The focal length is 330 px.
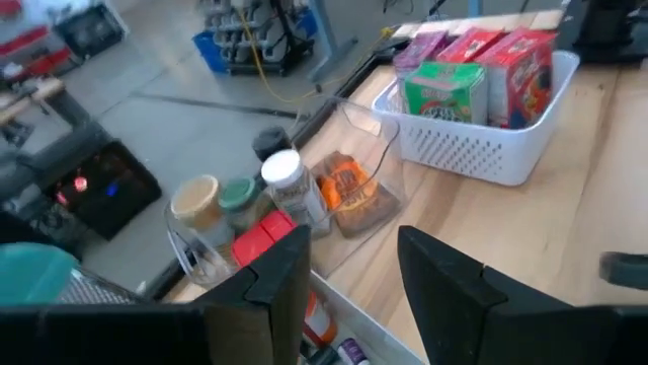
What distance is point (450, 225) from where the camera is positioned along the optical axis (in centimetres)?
35.9

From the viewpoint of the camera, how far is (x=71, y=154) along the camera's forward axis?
6.556 feet

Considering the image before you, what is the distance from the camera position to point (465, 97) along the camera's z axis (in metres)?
0.329

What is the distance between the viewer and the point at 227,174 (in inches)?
87.90

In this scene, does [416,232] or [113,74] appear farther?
[113,74]

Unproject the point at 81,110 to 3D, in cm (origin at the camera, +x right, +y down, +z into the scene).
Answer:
(-165.9, -51.0, 219.6)

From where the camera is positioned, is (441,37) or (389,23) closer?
(441,37)

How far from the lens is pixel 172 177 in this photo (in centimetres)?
244.1

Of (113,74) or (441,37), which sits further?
(113,74)

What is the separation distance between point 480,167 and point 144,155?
3077mm

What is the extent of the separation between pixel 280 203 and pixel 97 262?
86.50 inches

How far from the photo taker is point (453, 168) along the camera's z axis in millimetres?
399

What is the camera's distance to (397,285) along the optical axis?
1.087 ft

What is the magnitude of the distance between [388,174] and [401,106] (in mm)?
97

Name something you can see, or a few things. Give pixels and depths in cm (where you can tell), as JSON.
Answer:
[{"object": "clear tray", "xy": [377, 152]}, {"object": "white basket", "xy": [476, 152], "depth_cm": 35.2}]

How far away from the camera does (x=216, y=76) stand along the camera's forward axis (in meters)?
3.690

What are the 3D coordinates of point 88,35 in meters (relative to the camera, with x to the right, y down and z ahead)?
(-3.445, -2.161, 4.694)

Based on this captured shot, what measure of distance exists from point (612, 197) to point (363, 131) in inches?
12.68
